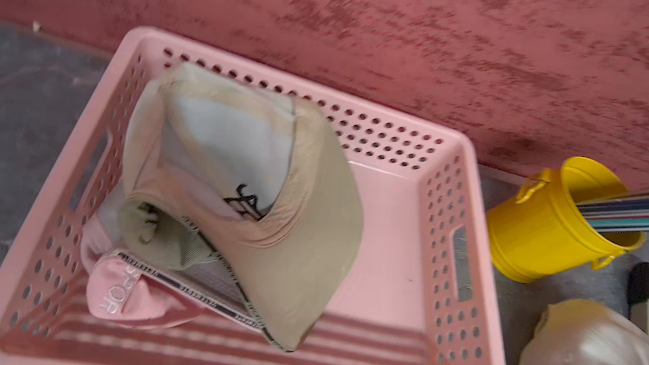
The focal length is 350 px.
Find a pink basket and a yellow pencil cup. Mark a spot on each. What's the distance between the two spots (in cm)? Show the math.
Pink basket: pixel (400, 347), depth ≈ 33.3 cm
Yellow pencil cup: pixel (542, 238), depth ≈ 35.5 cm
Gap in the image plane ≈ 17.7 cm
Depth gap = 35.5 - 33.3 = 2.2 cm
Straight-line distance = sqrt(gap in the image plane^2 + depth gap^2) = sqrt(17.7^2 + 2.2^2) = 17.8 cm
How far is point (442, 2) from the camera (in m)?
0.323
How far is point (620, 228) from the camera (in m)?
0.335
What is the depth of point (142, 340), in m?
0.271
